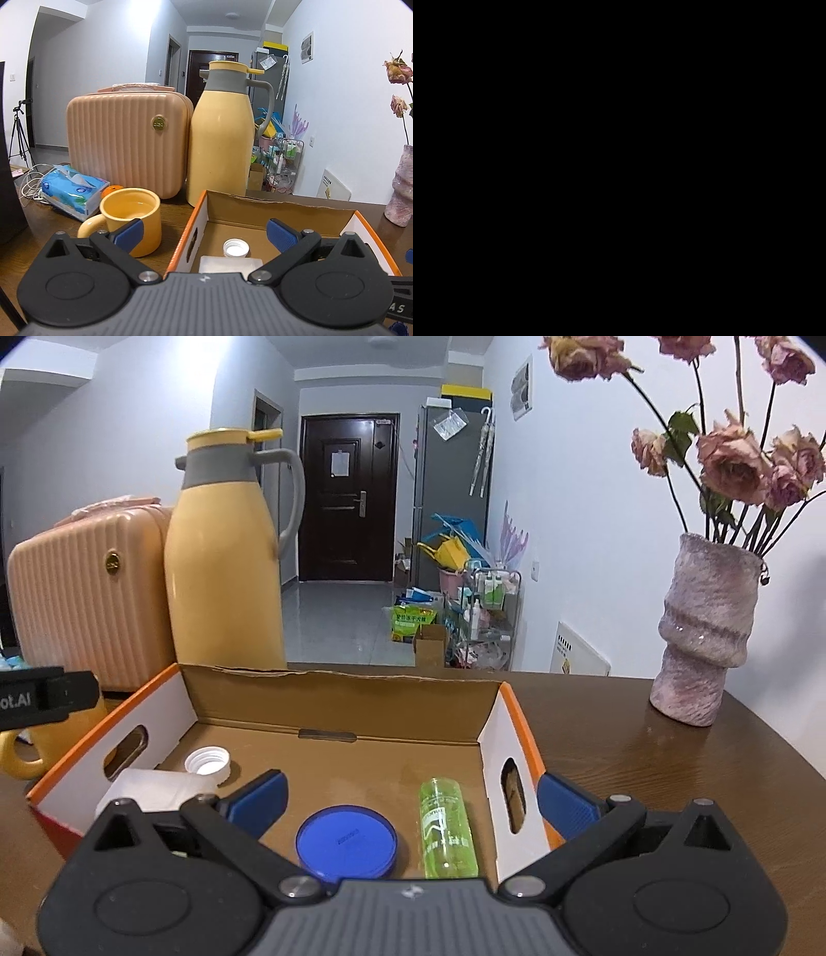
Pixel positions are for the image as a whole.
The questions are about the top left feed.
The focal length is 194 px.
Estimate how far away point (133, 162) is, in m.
0.385
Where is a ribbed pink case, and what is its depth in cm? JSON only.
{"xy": [124, 145], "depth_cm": 37.2}
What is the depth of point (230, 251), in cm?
28.2
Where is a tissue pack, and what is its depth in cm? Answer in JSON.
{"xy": [75, 191], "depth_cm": 30.4}
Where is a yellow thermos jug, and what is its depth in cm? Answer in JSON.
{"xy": [222, 134], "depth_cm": 35.4}
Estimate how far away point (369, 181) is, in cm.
77.3
